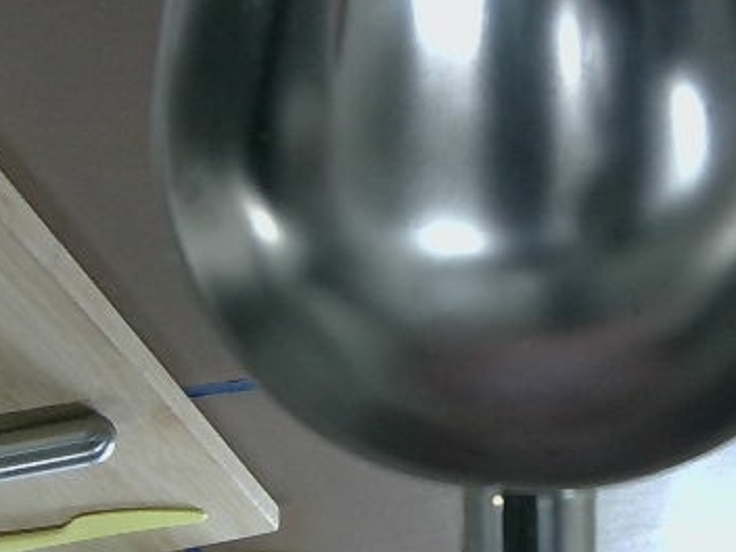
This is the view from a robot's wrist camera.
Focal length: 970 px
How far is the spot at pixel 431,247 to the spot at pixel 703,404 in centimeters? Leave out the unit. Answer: 3.1
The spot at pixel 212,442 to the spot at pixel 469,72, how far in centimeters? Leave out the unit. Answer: 46.3
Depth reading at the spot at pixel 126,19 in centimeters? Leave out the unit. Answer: 32.6
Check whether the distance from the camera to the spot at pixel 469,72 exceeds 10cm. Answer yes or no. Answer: No
